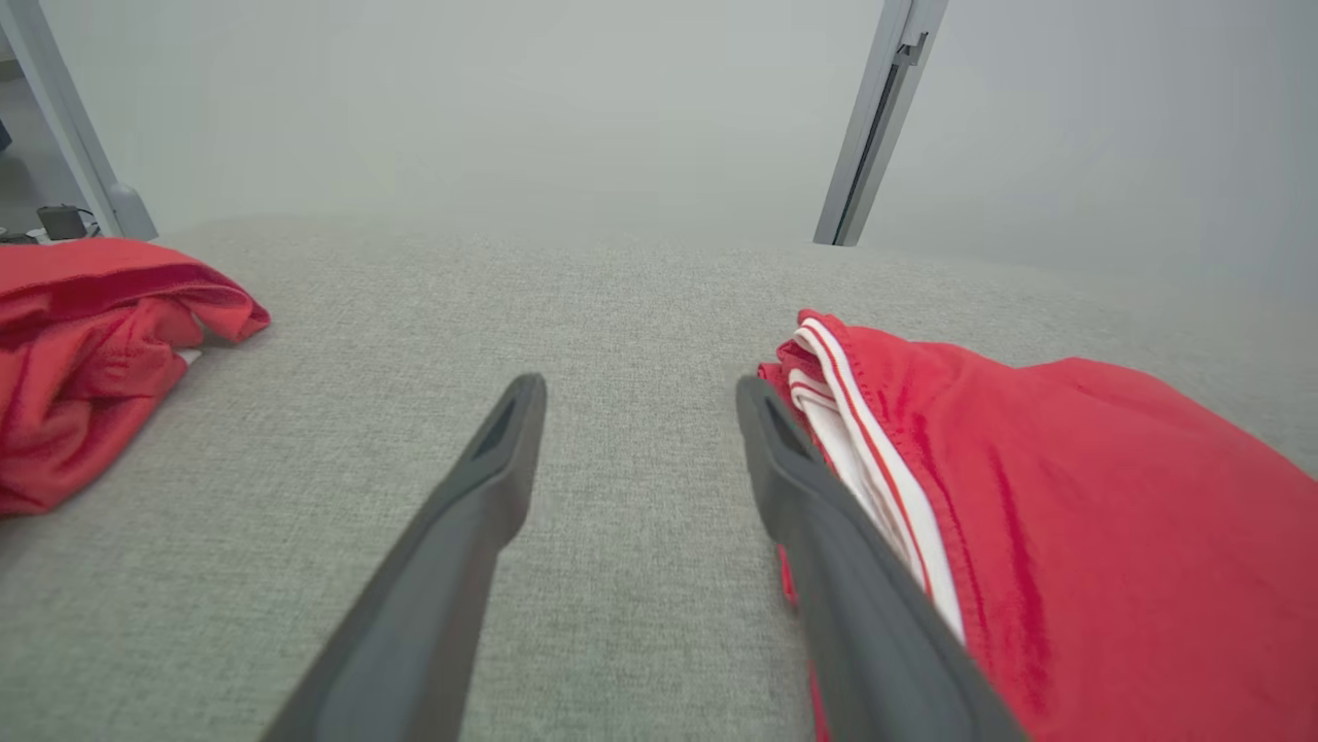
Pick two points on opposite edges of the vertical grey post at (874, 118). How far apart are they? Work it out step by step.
Physical size ≈ 6.3 cm
Edge pixels: (853, 111), (900, 128)
Apparent size = √((900 − 853)² + (128 − 111)²) = 50 px
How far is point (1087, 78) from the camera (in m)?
0.563
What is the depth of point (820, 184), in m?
0.655
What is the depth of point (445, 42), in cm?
56.1
